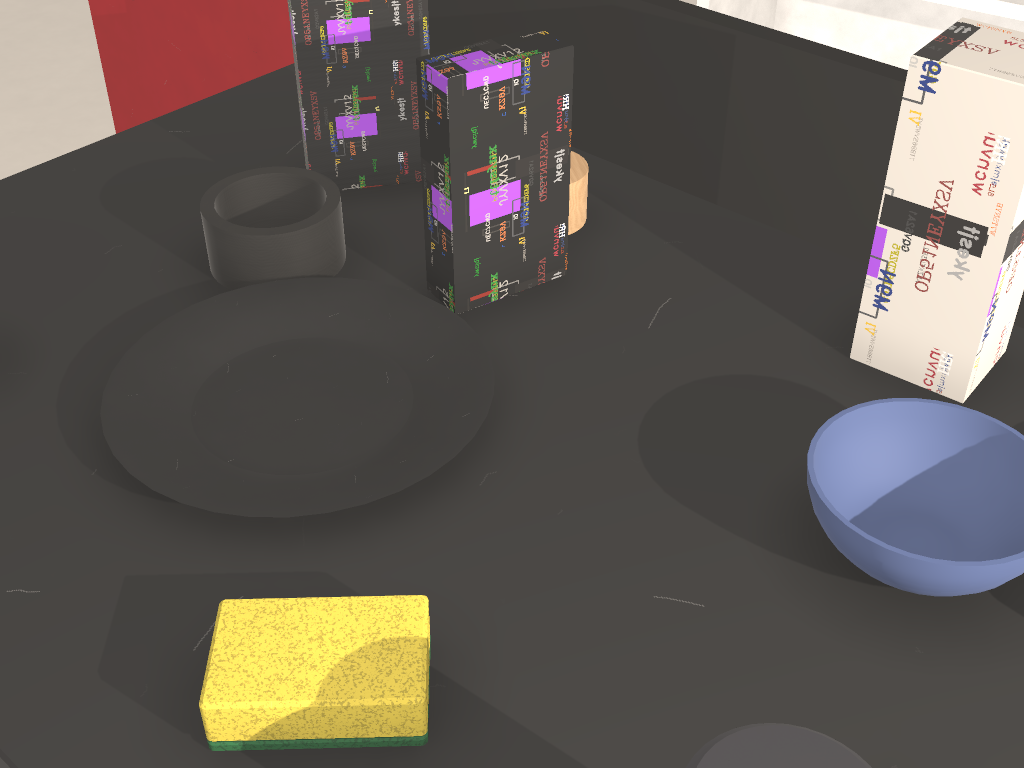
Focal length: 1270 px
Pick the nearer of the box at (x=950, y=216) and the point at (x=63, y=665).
the point at (x=63, y=665)
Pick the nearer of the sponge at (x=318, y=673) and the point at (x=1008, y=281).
the sponge at (x=318, y=673)
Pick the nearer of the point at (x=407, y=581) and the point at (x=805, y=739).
the point at (x=805, y=739)
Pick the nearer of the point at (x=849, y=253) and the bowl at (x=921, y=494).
the bowl at (x=921, y=494)
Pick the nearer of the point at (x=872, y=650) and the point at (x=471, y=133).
the point at (x=872, y=650)
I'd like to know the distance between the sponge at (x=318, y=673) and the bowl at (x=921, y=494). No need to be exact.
~34 centimeters
